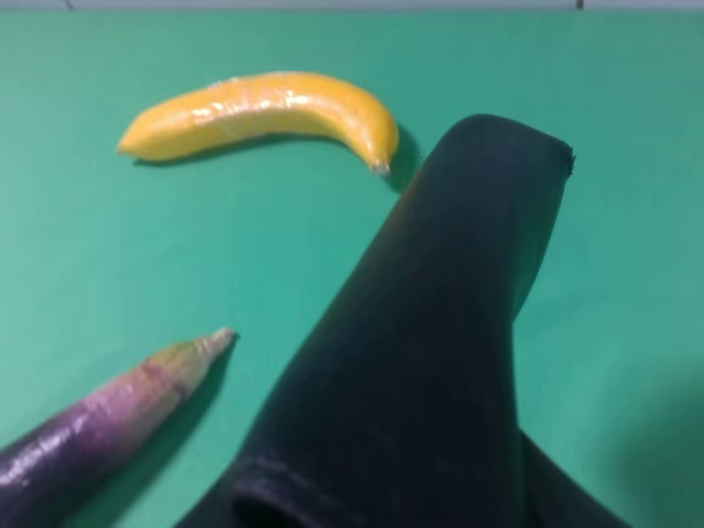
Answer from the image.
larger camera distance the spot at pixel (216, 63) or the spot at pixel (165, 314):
The spot at pixel (216, 63).
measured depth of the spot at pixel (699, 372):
296 mm.
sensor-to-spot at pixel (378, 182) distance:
392 mm.
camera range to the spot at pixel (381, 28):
464 mm.
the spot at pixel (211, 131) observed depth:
413 mm.
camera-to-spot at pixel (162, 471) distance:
321 mm.
